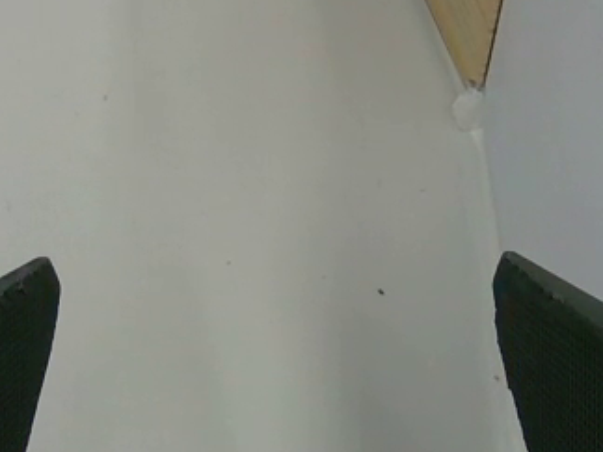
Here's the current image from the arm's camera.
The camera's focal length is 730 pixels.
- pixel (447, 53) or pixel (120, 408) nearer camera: pixel (120, 408)
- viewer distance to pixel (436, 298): 475 millimeters
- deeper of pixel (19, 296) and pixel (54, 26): pixel (54, 26)
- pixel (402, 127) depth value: 541 millimeters
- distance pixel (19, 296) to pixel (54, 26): 549 millimeters
